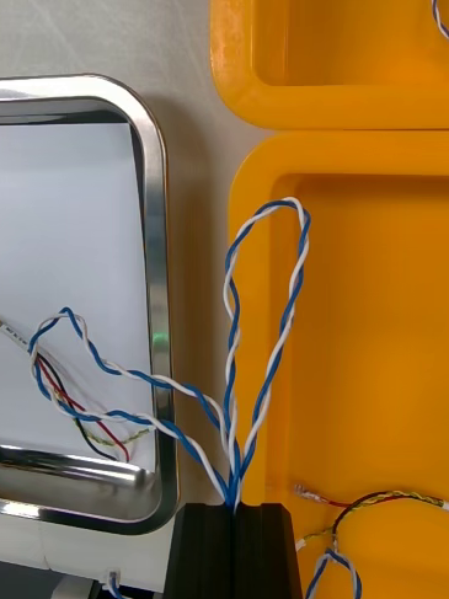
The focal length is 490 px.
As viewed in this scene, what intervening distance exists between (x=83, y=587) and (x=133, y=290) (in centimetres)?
53.0

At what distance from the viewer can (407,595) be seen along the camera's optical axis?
0.29m

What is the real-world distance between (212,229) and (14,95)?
0.12 metres

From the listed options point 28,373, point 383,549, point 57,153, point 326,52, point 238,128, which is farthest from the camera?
point 28,373

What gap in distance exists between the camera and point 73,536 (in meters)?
0.35

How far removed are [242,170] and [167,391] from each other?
13.4 cm

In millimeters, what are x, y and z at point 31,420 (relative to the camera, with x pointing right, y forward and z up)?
(-127, 324, -79)

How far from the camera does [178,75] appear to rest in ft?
0.79

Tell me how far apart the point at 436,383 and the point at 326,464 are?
0.08 metres

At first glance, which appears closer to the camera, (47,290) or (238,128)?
(238,128)

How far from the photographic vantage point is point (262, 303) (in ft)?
0.64

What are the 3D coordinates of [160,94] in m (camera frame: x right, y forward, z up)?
(-0.033, 0.246, 0.106)

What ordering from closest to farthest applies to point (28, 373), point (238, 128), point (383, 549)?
point (238, 128) < point (383, 549) < point (28, 373)

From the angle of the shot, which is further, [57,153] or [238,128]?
[57,153]

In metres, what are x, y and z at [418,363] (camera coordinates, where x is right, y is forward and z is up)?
(0.102, 0.252, -0.033)

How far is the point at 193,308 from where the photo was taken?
0.907 ft

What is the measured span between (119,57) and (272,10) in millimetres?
88

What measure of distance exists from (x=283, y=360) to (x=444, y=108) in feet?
0.50

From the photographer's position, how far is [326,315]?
0.26 m

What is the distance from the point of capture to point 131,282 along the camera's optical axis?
0.28 metres

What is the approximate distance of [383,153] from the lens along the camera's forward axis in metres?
0.17

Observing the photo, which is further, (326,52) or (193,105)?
(193,105)

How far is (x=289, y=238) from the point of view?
24.1 cm
